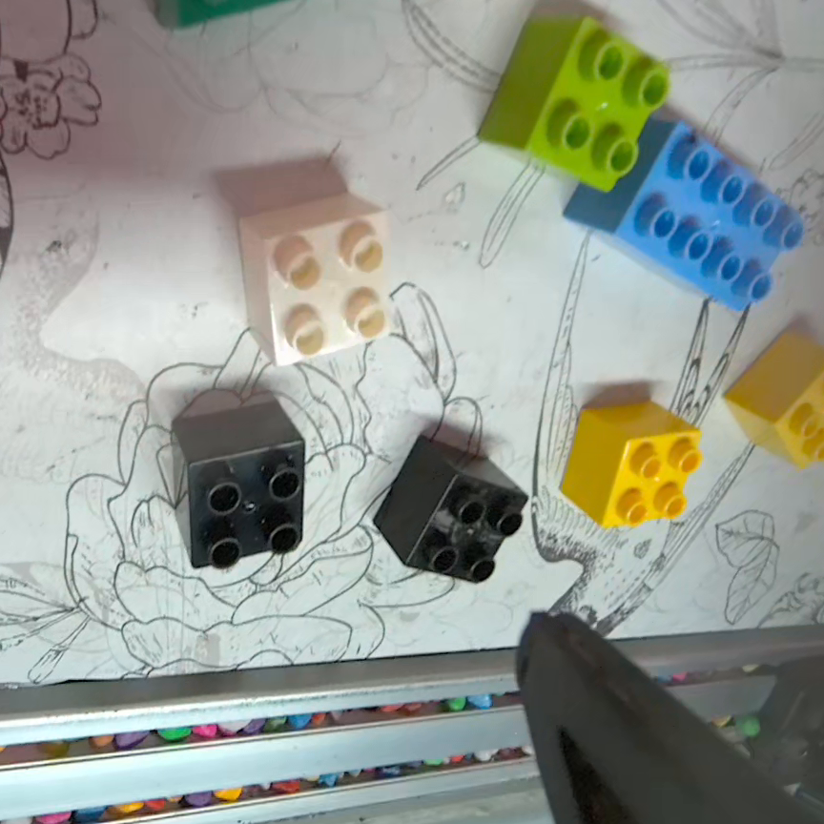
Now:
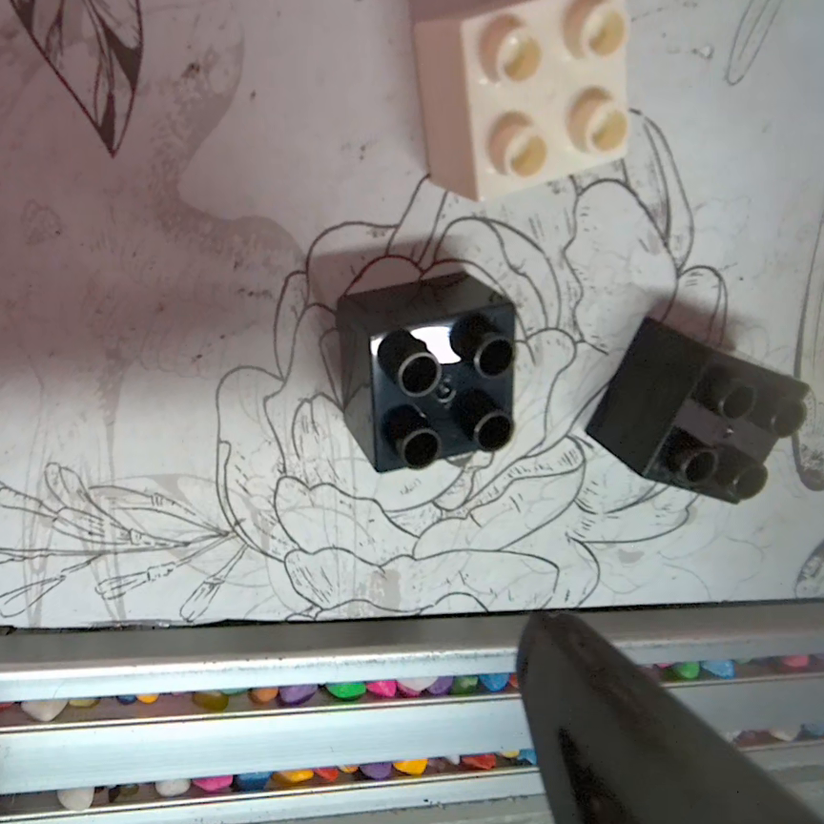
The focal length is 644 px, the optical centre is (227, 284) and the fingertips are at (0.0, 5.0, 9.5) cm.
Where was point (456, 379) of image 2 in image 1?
[256, 498]
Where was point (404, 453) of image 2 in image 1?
[212, 555]
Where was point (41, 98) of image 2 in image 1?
out of view
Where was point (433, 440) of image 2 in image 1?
[235, 546]
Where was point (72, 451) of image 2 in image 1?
out of view
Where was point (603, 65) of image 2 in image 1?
[369, 275]
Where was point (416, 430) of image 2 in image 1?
[222, 539]
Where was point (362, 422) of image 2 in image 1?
[185, 523]
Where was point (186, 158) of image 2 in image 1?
[47, 312]
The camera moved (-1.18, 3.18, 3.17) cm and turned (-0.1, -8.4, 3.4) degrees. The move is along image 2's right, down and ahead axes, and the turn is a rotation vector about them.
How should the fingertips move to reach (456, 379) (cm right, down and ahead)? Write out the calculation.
Same point in image 1: (256, 498)
Lens distortion: small, but non-square pixels can throw off triangulation
Estimated depth ≈ 13.4 cm
Right of the camera = (x - centre x) · depth / focal length = (456 - 227) · 13.4 / 644 = 4.8 cm
Down from the camera = (y - centre y) · depth / focal length = (379 - 284) · 13.4 / 644 = 2.0 cm
From the fingertips = (right, down, depth) - fingertips = (4.8, 2.0, 13.4) - (0.0, 5.0, 9.5) = (4.8, -3.0, 3.9) cm
Would closing now pinch that exact spot? no
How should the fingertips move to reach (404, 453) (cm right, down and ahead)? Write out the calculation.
Same point in image 1: (212, 555)
Lens distortion: small, but non-square pixels can throw off triangulation
Estimated depth ≈ 13.5 cm
Right of the camera ≈ 3.7 cm
Down from the camera ≈ 3.3 cm
From the fingertips = (right, down, depth) - fingertips = (3.7, 3.3, 13.5) - (0.0, 5.0, 9.5) = (3.7, -1.7, 4.0) cm
Would closing now pinch that exact spot? no
